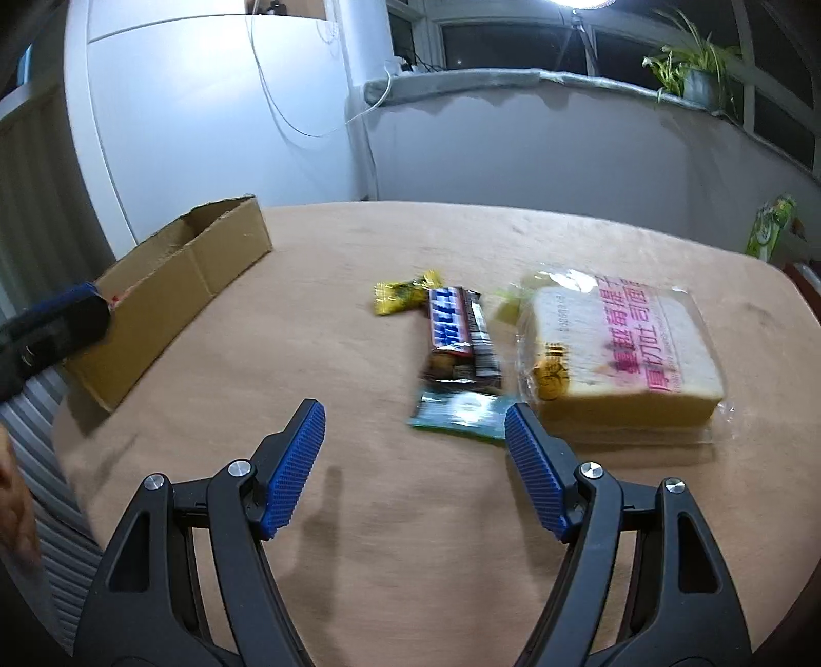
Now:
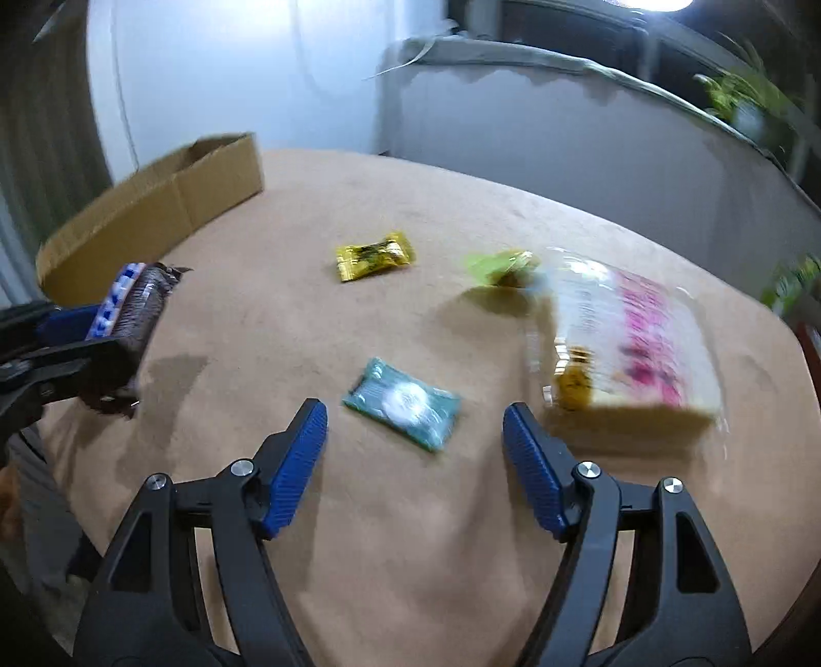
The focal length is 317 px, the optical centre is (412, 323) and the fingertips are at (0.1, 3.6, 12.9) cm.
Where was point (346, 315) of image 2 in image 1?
[394, 346]
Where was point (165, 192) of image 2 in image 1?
[181, 260]
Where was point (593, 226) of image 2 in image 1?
[585, 227]
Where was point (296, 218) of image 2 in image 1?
[316, 270]
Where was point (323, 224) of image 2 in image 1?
[345, 271]
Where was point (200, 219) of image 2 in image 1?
[218, 285]
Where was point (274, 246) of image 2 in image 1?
[304, 298]
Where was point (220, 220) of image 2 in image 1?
[239, 283]
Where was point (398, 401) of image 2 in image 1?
[459, 411]
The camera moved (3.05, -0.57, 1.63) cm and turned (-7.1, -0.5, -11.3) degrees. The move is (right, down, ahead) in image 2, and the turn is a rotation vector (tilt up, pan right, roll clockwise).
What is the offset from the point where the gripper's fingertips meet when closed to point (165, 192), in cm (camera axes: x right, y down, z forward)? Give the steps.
Same point in image 1: (181, 260)
Lens distortion: too large to triangulate
Depth ≈ 19.1 cm
Right of the camera ≈ -21.1 cm
Down from the camera ≈ -11.3 cm
Offset = (right, down, depth) - fingertips = (-21.1, -11.3, 19.1) - (0.1, 3.6, 12.9) = (-21.2, -14.9, 6.2) cm
Between the fingers? no
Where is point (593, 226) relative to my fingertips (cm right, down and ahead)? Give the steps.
Same point in image 1: (585, 227)
Lens distortion: too large to triangulate
Depth ≈ 25.3 cm
Right of the camera ≈ 17.1 cm
Down from the camera ≈ -9.2 cm
Offset = (right, down, depth) - fingertips = (17.1, -9.2, 25.3) - (0.1, 3.6, 12.9) = (17.0, -12.8, 12.4) cm
Between the fingers? no
